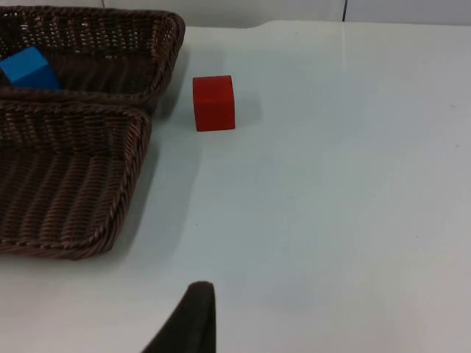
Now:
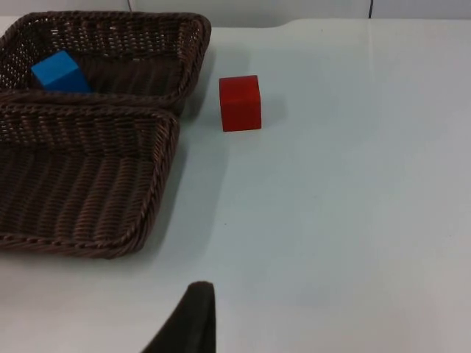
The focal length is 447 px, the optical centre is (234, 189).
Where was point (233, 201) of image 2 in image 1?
[205, 202]
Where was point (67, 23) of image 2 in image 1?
[37, 18]
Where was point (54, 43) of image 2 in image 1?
[24, 39]
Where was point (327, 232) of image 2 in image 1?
[298, 232]
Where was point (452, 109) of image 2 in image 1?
[422, 113]
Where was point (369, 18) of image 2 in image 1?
[343, 20]
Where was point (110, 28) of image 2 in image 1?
[82, 24]
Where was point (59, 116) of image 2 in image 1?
[27, 113]
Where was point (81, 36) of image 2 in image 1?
[52, 32]
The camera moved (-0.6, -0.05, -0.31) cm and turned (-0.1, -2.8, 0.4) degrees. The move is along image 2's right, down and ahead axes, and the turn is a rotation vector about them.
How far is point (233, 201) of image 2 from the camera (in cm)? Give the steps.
Match in image 1: (205, 202)
Lens distortion: small
With the camera's turn undone = (205, 202) rotated by (0.1, 2.8, -0.4) degrees = (227, 201)
Shift in x = 227 − 233 = -6 px, too small to triangulate
Estimated depth ≈ 50.3 cm
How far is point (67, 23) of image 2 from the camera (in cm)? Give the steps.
Match in image 1: (37, 18)
Lens distortion: small
With the camera's turn undone = (37, 18) rotated by (0.1, 2.8, -0.4) degrees = (61, 22)
Shift in x = 61 − 67 = -6 px, too small to triangulate
Estimated depth ≈ 66.2 cm
